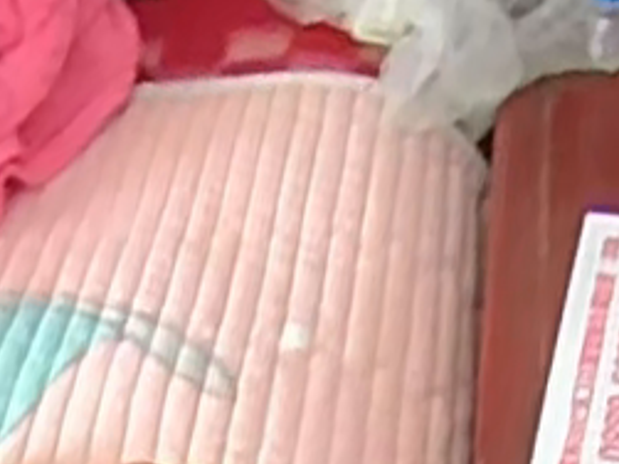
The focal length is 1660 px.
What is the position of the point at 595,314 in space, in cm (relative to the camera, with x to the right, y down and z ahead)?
(8.8, 2.6, 51.0)

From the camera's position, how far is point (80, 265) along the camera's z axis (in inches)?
22.46

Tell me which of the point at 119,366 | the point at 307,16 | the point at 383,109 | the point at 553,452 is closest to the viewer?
the point at 553,452

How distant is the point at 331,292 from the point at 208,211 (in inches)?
2.49

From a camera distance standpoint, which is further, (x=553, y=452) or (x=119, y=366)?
(x=119, y=366)

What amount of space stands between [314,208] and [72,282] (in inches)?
3.39

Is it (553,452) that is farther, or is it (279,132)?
(279,132)

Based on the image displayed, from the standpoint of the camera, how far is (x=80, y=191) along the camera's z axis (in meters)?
0.61

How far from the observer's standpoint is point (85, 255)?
0.57m

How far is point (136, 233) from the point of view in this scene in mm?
580

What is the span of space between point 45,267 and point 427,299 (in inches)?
5.24

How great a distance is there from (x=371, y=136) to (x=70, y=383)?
15.8cm

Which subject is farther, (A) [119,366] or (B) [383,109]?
(B) [383,109]

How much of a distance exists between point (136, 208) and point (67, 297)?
0.05m

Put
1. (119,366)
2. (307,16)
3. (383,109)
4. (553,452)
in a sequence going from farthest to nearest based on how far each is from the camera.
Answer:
(307,16) → (383,109) → (119,366) → (553,452)

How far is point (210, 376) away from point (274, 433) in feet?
0.10

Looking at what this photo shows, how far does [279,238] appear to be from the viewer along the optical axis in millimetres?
571

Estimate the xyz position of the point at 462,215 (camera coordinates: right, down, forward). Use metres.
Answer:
(0.057, -0.006, 0.615)

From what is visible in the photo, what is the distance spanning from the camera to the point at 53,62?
0.61 meters

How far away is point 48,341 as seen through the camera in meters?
0.54

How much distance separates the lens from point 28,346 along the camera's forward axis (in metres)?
0.54

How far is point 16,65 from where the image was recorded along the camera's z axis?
612mm

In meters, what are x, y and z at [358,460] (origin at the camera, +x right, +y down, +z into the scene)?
(0.015, 0.067, 0.489)
